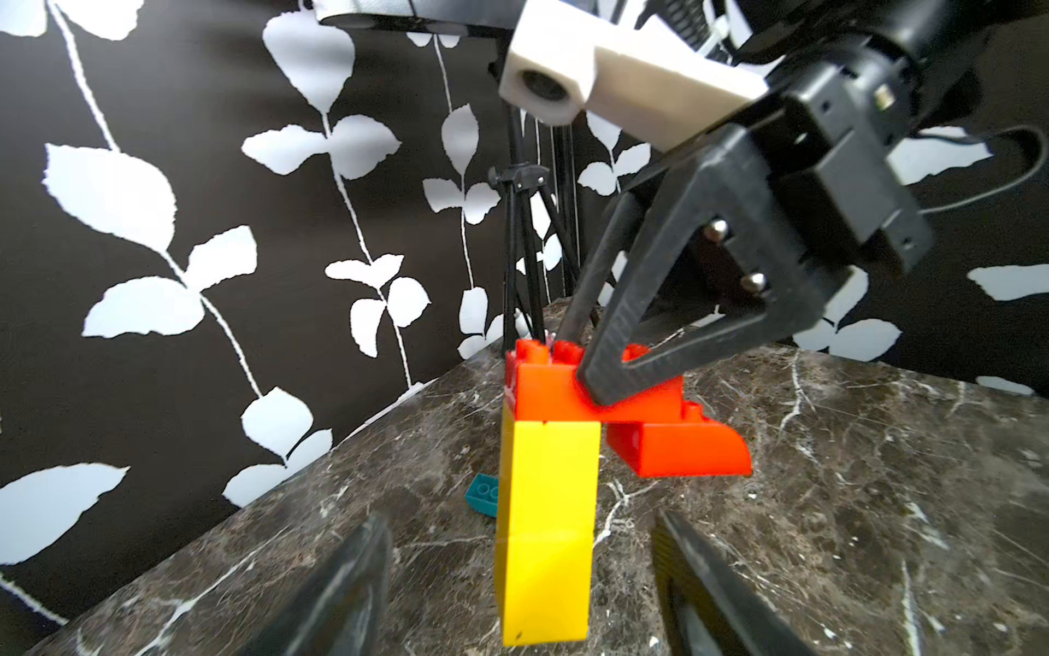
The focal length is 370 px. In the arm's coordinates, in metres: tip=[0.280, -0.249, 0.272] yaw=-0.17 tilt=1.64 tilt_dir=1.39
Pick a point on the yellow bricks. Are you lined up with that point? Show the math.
Yellow bricks: at (544, 511)
Going straight down, the gripper lands: below the image
Gap right in the image: about 0.006 m
Gap up in the image: about 0.027 m
Image right, in the arm's axes = (cos(yaw), sin(yaw)) = (cos(-0.17), sin(-0.17)) = (0.986, -0.169)
Image up, in the arm's axes = (-sin(yaw), cos(yaw)) = (0.169, 0.986)
Move = gap right * image right + gap up * image up = 0.006 * (0.986, -0.169) + 0.027 * (0.169, 0.986) = (0.010, 0.026) m
Goal = tip + move = (0.280, -0.249) + (0.010, 0.026) = (0.290, -0.223) m
Distance to move = sqrt(0.010^2 + 0.026^2) = 0.028 m
Lined up (within 0.02 m)? 0.028 >= 0.02, so no
